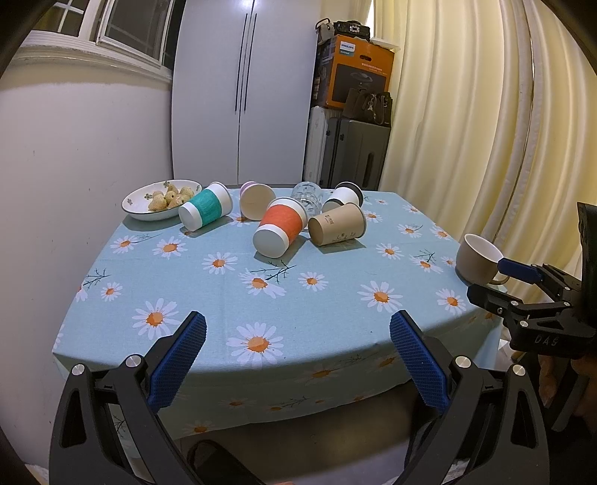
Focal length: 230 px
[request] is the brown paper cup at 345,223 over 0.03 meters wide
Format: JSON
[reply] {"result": true}
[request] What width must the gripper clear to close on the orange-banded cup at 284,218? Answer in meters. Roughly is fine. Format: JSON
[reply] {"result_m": 0.06}
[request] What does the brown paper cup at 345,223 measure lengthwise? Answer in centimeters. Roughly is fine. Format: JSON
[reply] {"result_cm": 10}
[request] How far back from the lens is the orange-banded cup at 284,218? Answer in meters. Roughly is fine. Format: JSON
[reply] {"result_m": 0.36}
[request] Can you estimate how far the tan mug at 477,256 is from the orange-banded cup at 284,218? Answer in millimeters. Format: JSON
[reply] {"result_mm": 348}
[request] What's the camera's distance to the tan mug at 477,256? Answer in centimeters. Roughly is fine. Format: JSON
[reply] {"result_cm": 32}
